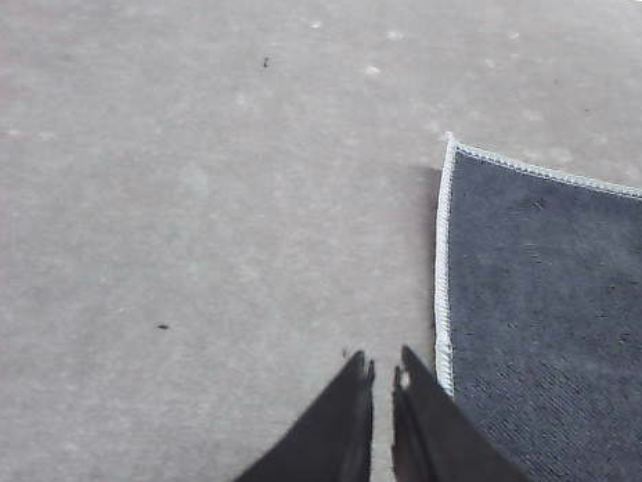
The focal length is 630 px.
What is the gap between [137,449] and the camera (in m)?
0.221

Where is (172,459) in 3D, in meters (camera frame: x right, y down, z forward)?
(-0.049, 0.073, 0.219)

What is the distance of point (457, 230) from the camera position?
1.050 ft

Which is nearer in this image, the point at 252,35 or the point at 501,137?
the point at 501,137

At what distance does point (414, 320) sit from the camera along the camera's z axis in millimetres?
276

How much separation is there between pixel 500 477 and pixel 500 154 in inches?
13.13

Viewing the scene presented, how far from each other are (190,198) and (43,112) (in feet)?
0.371

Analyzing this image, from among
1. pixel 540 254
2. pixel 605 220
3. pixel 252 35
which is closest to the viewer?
pixel 540 254

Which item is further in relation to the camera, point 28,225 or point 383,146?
point 383,146

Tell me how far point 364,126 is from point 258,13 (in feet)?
0.601

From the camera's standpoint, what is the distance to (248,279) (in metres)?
0.287

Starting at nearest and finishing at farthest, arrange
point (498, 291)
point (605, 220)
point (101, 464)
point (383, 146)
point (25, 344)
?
point (101, 464), point (25, 344), point (498, 291), point (605, 220), point (383, 146)

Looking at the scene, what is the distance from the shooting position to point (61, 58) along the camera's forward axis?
0.423 metres

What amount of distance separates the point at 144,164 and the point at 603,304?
244 millimetres

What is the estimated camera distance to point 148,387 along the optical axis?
240 millimetres

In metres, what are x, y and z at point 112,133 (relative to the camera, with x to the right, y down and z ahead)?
(-0.115, -0.060, 0.363)

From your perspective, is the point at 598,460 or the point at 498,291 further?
the point at 498,291

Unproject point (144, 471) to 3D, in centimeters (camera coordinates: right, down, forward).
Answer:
(-5.7, 7.5, 21.5)

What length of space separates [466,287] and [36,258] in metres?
0.190

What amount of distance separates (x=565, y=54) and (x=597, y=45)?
0.049 m

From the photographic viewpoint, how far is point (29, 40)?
43.7 centimetres

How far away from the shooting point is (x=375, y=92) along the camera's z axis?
43.7cm

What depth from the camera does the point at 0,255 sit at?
0.933 feet
